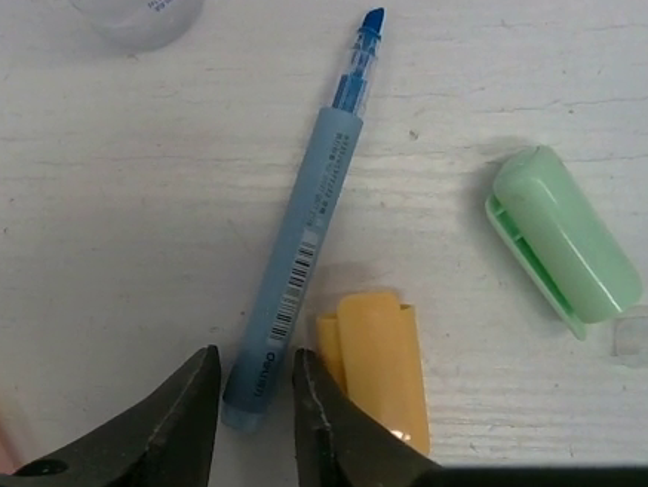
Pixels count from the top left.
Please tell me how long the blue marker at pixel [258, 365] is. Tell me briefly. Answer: Best guess, 10.8 cm.
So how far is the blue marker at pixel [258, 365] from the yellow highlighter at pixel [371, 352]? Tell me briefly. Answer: Best guess: 2.8 cm.
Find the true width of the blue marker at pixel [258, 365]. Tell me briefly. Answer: 1.0 cm
